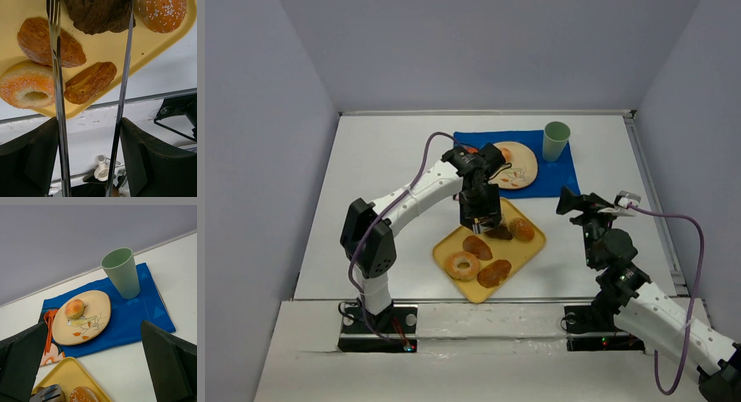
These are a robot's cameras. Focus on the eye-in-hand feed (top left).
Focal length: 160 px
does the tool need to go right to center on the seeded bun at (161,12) Yes
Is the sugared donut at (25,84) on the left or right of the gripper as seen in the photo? Left
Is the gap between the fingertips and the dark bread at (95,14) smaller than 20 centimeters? Yes
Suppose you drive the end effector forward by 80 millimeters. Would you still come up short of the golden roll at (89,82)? Yes
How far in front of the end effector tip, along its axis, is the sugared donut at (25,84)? Roughly 7.6 centimeters
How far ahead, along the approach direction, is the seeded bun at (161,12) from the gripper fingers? Roughly 10.9 centimeters
